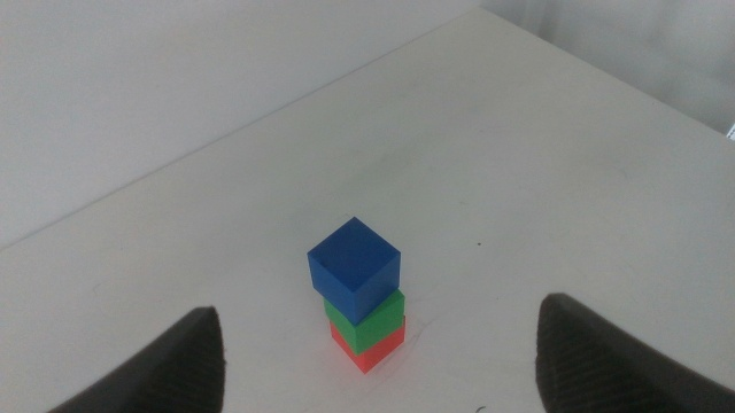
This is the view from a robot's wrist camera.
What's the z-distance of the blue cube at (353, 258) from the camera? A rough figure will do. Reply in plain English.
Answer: Measured from the camera, the blue cube at (353, 258) is 38 cm away.
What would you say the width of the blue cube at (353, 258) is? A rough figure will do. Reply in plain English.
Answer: The blue cube at (353, 258) is approximately 7 cm in width.
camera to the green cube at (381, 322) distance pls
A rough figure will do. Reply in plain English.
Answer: The green cube at (381, 322) is at a depth of 43 cm.
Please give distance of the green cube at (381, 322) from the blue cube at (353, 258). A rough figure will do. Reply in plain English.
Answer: Between the green cube at (381, 322) and the blue cube at (353, 258), the distance is 8 cm.
